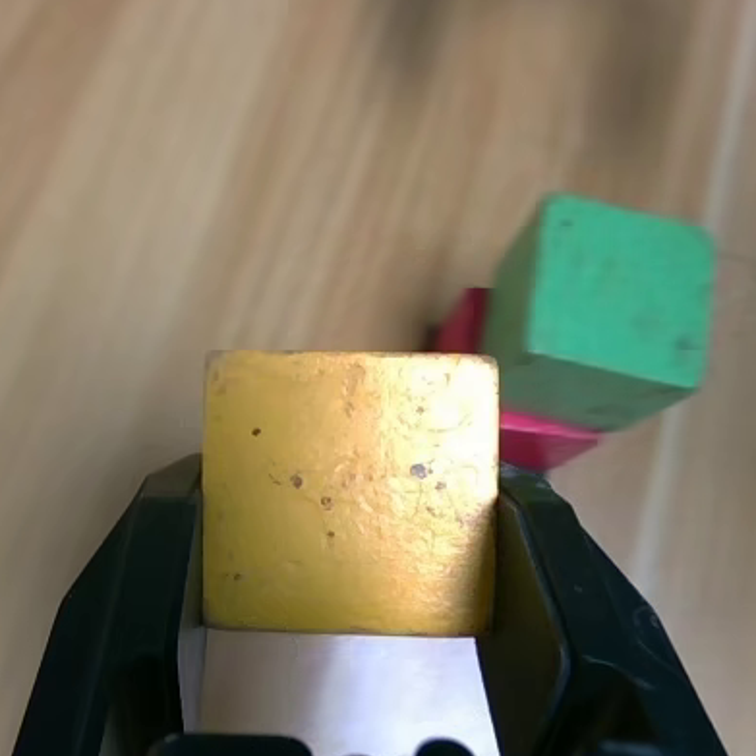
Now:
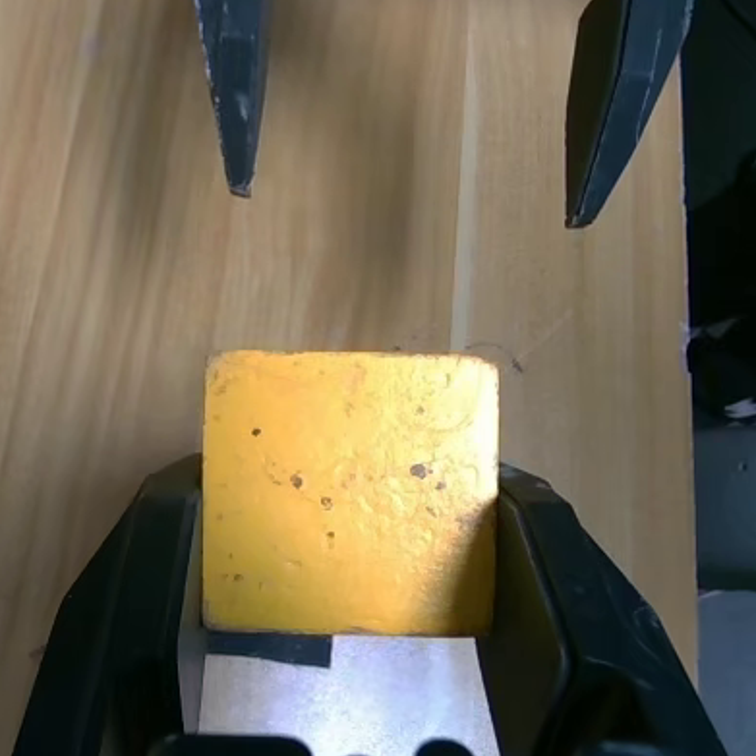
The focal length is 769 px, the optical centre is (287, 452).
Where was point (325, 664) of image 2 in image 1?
hidden
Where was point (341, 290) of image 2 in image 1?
[592, 182]
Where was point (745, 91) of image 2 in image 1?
out of view
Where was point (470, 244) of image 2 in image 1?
[732, 155]
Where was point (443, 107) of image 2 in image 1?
[721, 21]
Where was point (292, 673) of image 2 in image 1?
hidden
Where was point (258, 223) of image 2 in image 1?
[517, 110]
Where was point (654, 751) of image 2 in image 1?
on the gripper
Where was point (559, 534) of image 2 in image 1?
on the gripper
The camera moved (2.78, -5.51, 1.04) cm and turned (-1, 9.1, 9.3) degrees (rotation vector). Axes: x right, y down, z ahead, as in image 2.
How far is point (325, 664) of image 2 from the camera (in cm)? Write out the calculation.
Same point in image 1: hidden, so can't triangulate
Estimated depth ≈ 23.4 cm
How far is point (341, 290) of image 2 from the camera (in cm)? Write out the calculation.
Same point in image 1: (592, 182)
Lens distortion: small
Without the rotation = (592, 182) rotated by (1, -9.1, -9.3) degrees = (414, 145)
Disparity in y = 145 − 290 = -145 px
Pixels from centre = 145 − 452 = -307 px
Depth = (focal length × move down − pixels from centre × move ahead) / disparity = (769 × (-5.51) − (-307) × 1.04) / (-145) = (-4237.19 − (-319.28)) / (-145) = -3917.91 / (-145) = 27.0 cm
